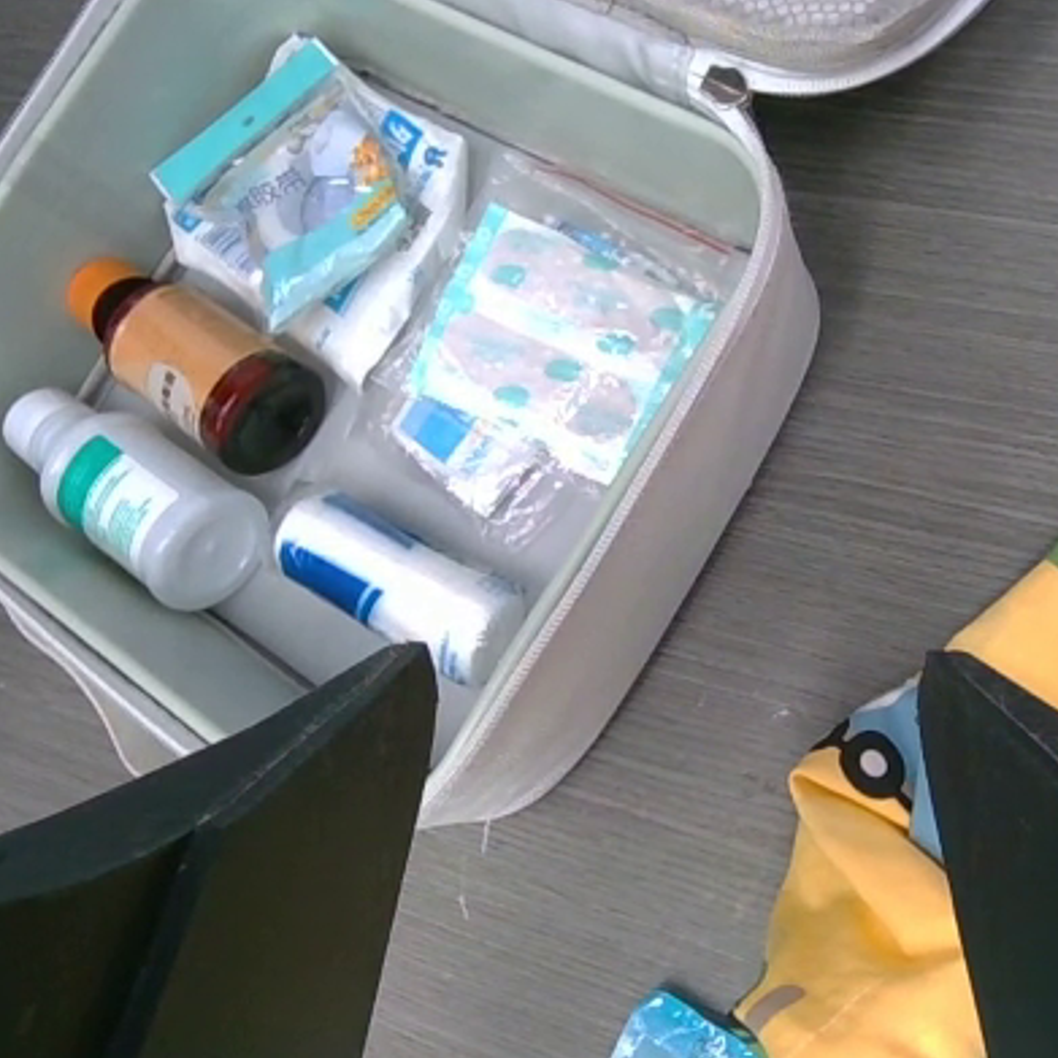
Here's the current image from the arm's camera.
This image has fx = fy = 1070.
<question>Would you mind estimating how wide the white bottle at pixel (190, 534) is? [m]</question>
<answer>Around 0.040m</answer>
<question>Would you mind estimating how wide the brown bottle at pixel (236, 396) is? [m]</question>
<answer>Around 0.041m</answer>
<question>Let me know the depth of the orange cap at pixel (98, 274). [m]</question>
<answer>Around 0.382m</answer>
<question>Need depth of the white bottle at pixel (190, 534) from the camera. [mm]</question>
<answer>Around 345mm</answer>
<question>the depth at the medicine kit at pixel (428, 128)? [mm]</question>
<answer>Around 376mm</answer>
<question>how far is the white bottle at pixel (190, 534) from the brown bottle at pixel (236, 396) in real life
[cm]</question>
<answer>Around 4.7cm</answer>
